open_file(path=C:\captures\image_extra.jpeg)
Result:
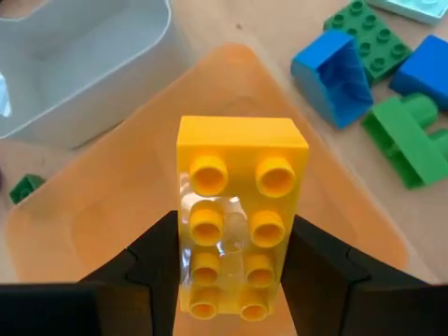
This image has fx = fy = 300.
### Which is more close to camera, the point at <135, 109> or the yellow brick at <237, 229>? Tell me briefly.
The yellow brick at <237, 229>.

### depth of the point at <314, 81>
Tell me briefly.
Looks like 0.217 meters.

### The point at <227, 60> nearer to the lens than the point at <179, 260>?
No.

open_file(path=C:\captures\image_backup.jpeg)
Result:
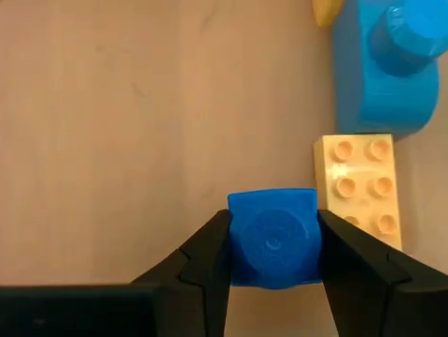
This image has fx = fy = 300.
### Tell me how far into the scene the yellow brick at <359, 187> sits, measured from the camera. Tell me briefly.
0.133 meters or so.

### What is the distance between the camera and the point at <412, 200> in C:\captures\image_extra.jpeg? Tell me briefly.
0.232 meters.

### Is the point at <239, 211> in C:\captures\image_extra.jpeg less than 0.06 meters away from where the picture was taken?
No.

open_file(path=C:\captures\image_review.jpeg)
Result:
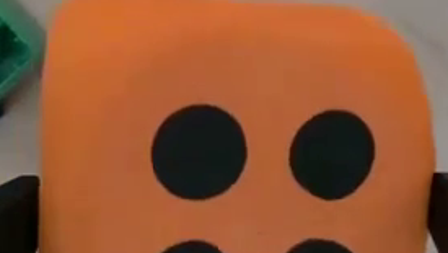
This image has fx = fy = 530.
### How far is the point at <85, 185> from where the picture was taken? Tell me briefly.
I'd estimate 0.081 meters.

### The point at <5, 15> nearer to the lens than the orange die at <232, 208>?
No.

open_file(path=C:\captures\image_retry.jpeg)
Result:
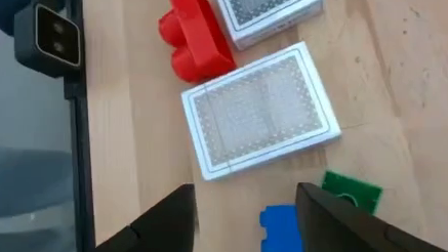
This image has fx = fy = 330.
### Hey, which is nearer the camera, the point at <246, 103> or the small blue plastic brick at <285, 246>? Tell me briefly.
Closer: the small blue plastic brick at <285, 246>

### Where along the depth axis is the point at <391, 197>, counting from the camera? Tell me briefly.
0.194 meters from the camera.

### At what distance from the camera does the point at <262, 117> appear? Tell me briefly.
That's 0.211 meters.

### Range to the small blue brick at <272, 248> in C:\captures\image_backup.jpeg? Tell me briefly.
0.082 meters.

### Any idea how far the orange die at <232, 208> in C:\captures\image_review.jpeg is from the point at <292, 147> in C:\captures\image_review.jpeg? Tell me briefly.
Around 0.014 meters.

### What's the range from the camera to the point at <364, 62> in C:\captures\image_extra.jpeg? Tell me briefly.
I'd say 0.240 meters.

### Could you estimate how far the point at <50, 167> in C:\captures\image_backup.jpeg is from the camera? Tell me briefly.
Approximately 0.163 meters.

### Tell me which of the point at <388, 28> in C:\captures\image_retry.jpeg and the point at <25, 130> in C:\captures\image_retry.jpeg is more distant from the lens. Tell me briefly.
The point at <25, 130> in C:\captures\image_retry.jpeg, I'd say.

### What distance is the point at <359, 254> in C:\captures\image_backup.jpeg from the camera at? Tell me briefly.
Somewhere near 0.068 meters.

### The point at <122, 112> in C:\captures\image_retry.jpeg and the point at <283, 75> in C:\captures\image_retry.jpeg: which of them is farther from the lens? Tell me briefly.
The point at <122, 112> in C:\captures\image_retry.jpeg is the more distant one.

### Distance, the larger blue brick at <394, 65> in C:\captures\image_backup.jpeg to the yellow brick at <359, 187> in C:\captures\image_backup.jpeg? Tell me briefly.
That's roughly 0.053 meters.

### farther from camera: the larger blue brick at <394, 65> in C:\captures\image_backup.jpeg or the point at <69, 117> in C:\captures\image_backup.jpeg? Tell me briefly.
Probably the point at <69, 117> in C:\captures\image_backup.jpeg.

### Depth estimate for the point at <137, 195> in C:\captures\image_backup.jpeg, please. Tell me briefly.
Close to 0.158 meters.

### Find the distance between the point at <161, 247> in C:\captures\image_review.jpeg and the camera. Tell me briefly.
That's 0.085 meters.

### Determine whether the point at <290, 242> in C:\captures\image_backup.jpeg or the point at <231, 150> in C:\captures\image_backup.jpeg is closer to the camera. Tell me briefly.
The closer one is the point at <290, 242> in C:\captures\image_backup.jpeg.

